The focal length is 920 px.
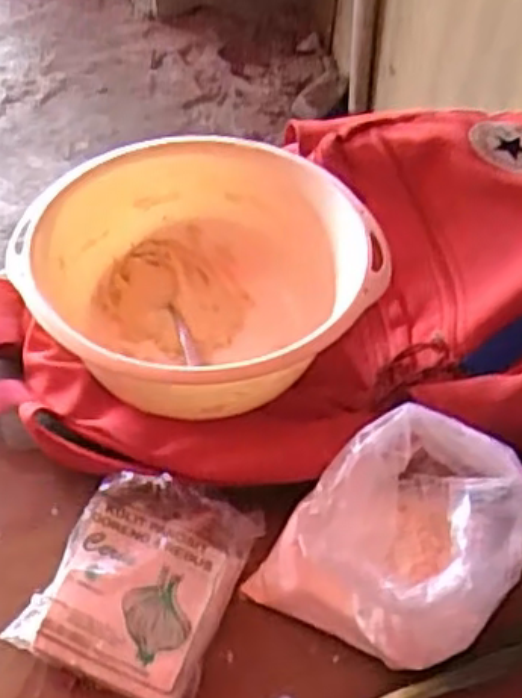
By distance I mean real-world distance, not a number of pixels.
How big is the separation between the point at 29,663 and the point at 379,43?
160.2 centimetres

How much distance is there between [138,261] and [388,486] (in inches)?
11.30

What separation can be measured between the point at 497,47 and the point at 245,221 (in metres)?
0.874

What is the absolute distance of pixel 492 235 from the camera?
73.7 cm

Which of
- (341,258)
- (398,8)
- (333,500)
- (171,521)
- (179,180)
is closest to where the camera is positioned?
(333,500)

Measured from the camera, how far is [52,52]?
2071 mm

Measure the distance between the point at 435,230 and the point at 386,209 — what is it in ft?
0.150

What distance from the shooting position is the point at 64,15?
6.620 ft

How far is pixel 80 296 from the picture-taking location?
2.384 feet

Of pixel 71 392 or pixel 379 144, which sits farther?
pixel 379 144

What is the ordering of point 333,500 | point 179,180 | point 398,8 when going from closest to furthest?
point 333,500
point 179,180
point 398,8

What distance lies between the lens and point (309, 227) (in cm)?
72.4

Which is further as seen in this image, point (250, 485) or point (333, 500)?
point (250, 485)

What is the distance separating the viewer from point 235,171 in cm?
75.3

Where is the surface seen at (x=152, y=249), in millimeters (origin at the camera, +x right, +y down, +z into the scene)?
(-89, -82, 752)

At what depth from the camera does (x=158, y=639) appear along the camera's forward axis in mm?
588

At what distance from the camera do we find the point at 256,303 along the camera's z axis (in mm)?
744

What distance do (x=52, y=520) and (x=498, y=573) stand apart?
1.044 feet

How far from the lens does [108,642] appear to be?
1.913 feet

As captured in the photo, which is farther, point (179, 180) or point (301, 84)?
point (301, 84)

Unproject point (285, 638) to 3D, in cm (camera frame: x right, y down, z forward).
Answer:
(1.6, 19.5, 62.2)

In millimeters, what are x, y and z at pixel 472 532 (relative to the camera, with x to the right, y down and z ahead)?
(118, 103, 528)

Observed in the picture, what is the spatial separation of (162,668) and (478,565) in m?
0.208
